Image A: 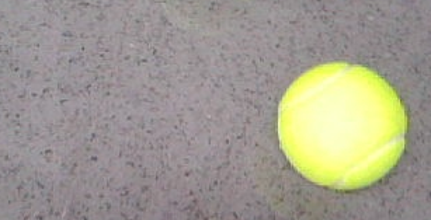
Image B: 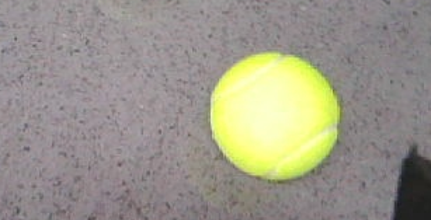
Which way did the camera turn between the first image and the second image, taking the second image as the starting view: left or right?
Left

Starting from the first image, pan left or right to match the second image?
Right

